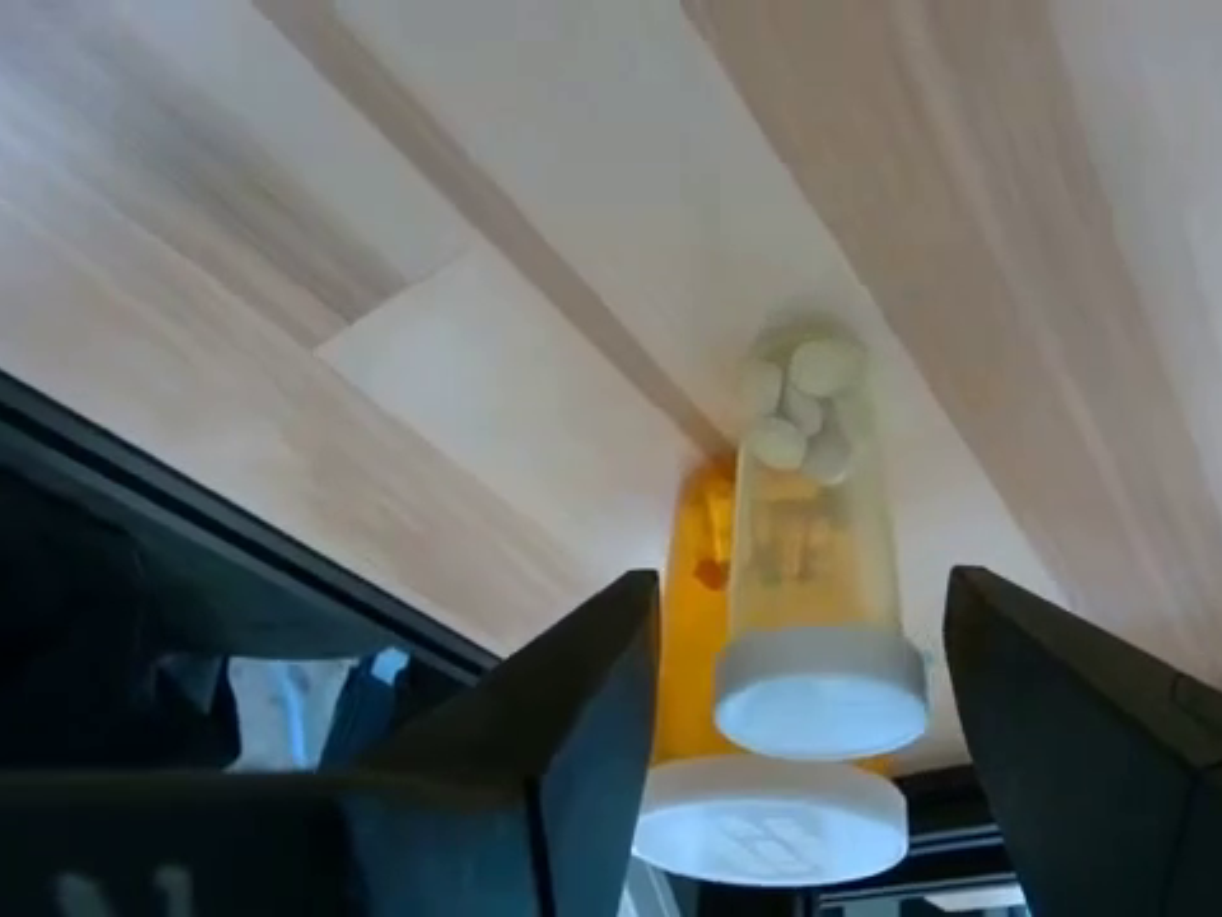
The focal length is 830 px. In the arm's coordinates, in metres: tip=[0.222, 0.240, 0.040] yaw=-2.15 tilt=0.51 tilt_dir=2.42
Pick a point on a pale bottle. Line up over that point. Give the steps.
Pale bottle: at (803, 551)
Going straight down, the gripper lands at: (808, 603)
Error right in the image: about 0.000 m
Error up in the image: about 0.000 m
Image right, in the arm's axes = (cos(yaw), sin(yaw)) = (cos(-2.15), sin(-2.15)) = (-0.547, -0.837)
Image up, in the arm's axes = (-sin(yaw), cos(yaw)) = (0.837, -0.547)
Move = error right * image right + error up * image up = 0.000 * (-0.547, -0.837) + 0.000 * (0.837, -0.547) = (0.000, 0.000) m
Target = tip + move = (0.222, 0.240) + (0.000, 0.000) = (0.222, 0.240) m
Distance to move = sqrt(0.000^2 + 0.000^2) = 0.000 m
Lined up already (within 0.02 m)? 0.000 < 0.02, so yes
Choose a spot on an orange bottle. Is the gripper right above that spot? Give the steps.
Orange bottle: at (759, 803)
Going straight down, the gripper lands at: (808, 603)
Error right in the image: about -0.004 m
Error up in the image: about -0.021 m
Image right, in the arm's axes = (cos(yaw), sin(yaw)) = (cos(-2.15), sin(-2.15)) = (-0.547, -0.837)
Image up, in the arm's axes = (-sin(yaw), cos(yaw)) = (0.837, -0.547)
Move = error right * image right + error up * image up = -0.004 * (-0.547, -0.837) + (-0.021) * (0.837, -0.547) = (-0.015, 0.015) m
Target = tip + move = (0.222, 0.240) + (-0.015, 0.015) = (0.207, 0.255) m
Distance to move = sqrt((-0.015)^2 + 0.015^2) = 0.021 m
Lined up (within 0.02 m)? 0.021 >= 0.02, so no
